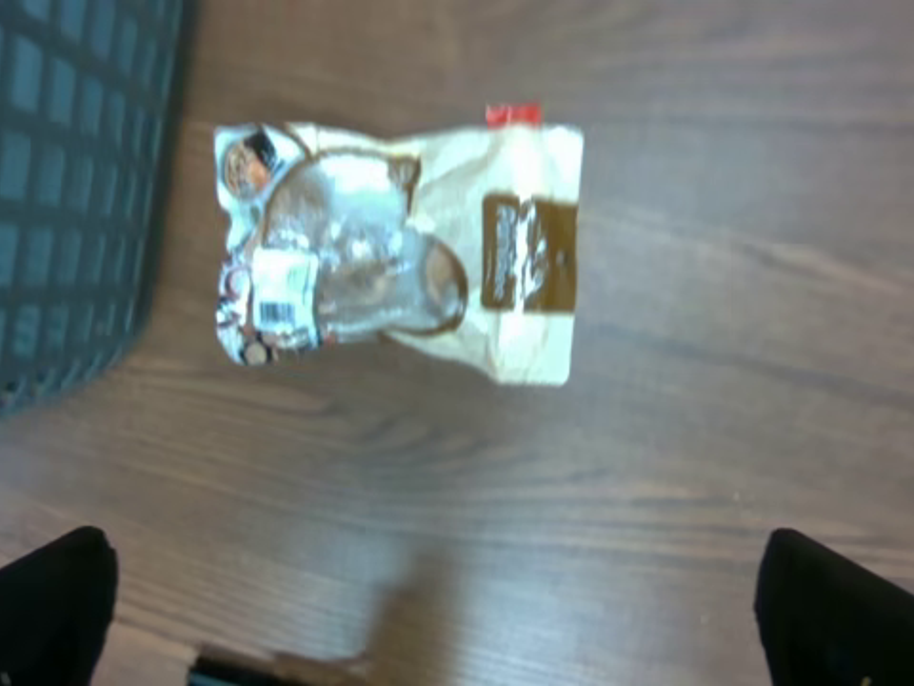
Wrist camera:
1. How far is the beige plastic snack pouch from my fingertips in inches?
11.8
